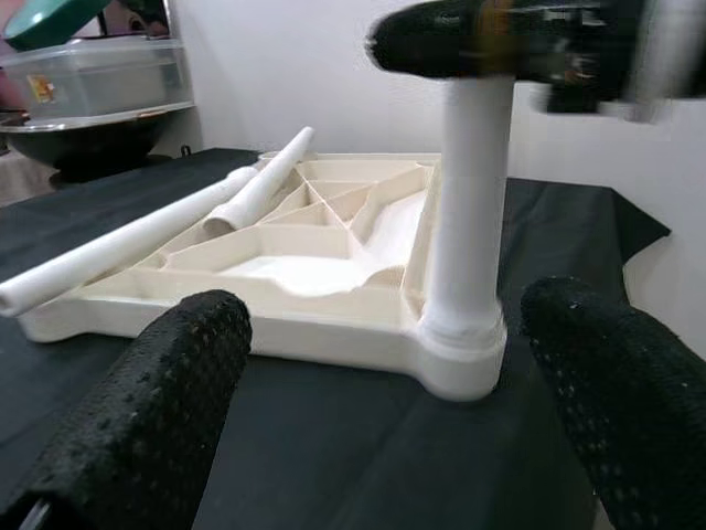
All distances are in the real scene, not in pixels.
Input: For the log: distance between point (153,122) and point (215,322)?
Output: 95.6 centimetres.
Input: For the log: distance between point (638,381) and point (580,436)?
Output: 1.8 centimetres.
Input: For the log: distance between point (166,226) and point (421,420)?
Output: 30.8 centimetres.
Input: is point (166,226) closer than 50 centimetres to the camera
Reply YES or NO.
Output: YES.
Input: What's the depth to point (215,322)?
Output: 8.4 centimetres.
